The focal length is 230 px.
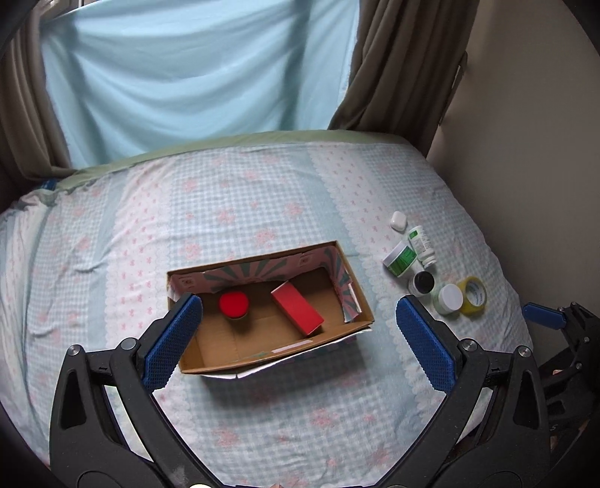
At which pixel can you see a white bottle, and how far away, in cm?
(422,246), 51.9 cm

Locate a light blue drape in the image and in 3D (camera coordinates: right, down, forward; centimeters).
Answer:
(195, 75), at (-39.6, -58.4, 66.1)

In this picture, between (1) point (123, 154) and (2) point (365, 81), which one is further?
(1) point (123, 154)

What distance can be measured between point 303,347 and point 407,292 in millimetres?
306

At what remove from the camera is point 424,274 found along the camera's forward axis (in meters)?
0.467

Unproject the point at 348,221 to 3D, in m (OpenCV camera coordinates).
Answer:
(0.123, -0.023, 0.577)

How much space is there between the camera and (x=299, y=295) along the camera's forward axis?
1.353 feet

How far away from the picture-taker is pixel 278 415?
1.011 ft

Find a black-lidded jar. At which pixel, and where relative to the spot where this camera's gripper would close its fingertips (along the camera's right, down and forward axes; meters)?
(422, 283), offset (0.272, 0.085, 0.324)

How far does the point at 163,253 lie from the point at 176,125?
0.638m

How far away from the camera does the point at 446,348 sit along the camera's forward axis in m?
0.063

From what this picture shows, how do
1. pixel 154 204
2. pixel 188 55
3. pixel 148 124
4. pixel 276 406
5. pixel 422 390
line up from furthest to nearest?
pixel 148 124, pixel 188 55, pixel 154 204, pixel 422 390, pixel 276 406

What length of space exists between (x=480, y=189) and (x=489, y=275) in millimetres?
408

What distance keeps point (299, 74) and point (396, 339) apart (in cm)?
96.8

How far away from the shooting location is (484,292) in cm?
45.0

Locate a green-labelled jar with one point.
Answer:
(401, 259)

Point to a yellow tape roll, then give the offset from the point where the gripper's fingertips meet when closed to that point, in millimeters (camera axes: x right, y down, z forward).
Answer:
(473, 295), offset (477, 146, 354)

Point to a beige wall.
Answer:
[533,150]

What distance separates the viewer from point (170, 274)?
0.340m

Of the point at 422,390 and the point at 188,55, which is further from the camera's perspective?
the point at 188,55

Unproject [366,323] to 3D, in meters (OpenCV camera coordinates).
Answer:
(0.106, 0.149, 0.339)

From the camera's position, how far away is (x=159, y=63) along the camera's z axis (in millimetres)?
559

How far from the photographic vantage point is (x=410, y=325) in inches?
3.56
